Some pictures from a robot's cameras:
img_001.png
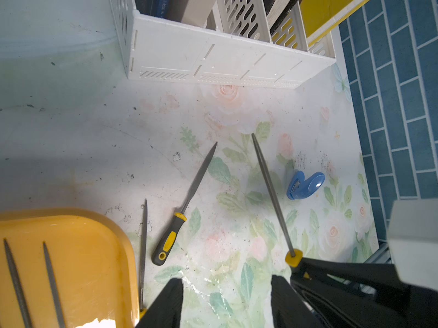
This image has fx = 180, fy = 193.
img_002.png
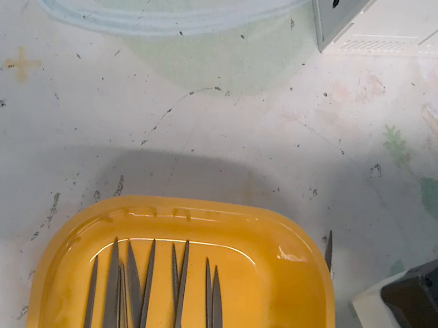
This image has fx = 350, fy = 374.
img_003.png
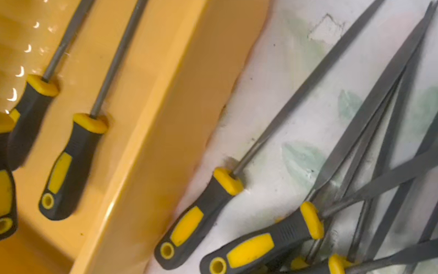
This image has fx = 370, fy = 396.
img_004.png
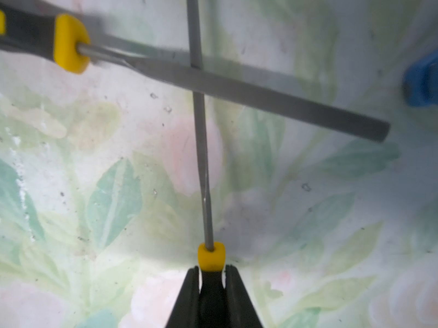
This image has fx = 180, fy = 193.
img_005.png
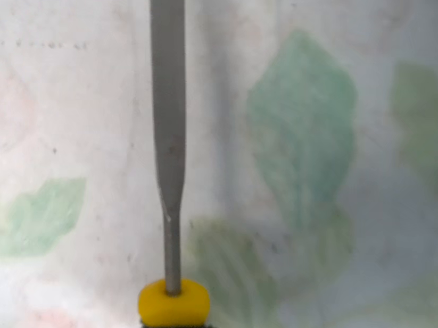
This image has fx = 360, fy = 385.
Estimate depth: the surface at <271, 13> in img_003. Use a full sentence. The distance from the camera to the surface at <271, 13> in img_003 is 0.195 meters.
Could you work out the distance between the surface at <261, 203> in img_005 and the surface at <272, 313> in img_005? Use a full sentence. The distance from the surface at <261, 203> in img_005 to the surface at <272, 313> in img_005 is 0.035 meters.
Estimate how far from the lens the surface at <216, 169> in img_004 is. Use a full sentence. The camera's distance to the surface at <216, 169> in img_004 comes out to 0.098 meters.
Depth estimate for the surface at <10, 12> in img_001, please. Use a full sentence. The depth of the surface at <10, 12> in img_001 is 0.199 meters.
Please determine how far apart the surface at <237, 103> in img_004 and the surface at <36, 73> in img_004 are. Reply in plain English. Straight-line distance, the surface at <237, 103> in img_004 to the surface at <36, 73> in img_004: 0.089 meters.
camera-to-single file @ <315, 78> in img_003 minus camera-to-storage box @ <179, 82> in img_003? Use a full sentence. The depth offset of the single file @ <315, 78> in img_003 relative to the storage box @ <179, 82> in img_003 is 0.032 meters.
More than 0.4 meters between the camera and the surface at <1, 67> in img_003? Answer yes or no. No.
